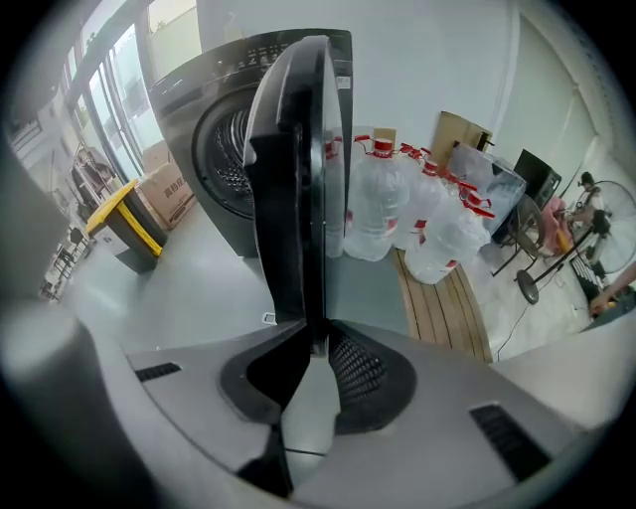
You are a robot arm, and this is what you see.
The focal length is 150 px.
In this image, the depth of the surface at [206, 129] is roughly 13 inches.
Taking depth into account, the surface at [252, 329] and the surface at [425, 334] are 34 inches apart.
The camera sees the surface at [353, 268] at a depth of 31 inches.
